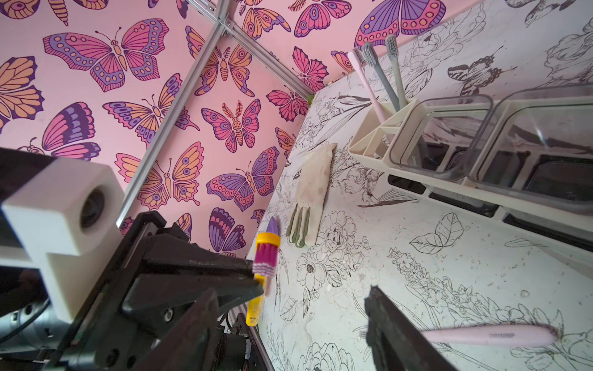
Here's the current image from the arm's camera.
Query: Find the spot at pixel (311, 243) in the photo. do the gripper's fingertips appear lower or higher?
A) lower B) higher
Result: A
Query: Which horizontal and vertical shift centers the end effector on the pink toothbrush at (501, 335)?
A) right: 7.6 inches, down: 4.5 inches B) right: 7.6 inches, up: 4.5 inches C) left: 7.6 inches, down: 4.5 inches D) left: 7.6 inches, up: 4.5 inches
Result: A
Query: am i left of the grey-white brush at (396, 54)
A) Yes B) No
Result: A
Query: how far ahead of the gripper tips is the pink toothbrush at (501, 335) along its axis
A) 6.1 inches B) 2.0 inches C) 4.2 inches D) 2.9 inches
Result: B
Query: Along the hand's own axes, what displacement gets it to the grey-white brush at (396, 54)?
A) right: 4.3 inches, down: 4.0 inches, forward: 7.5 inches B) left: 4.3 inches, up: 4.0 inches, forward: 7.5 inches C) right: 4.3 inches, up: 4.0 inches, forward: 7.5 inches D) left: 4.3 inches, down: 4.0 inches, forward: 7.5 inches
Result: C
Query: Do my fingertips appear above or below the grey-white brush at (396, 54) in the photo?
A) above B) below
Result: B
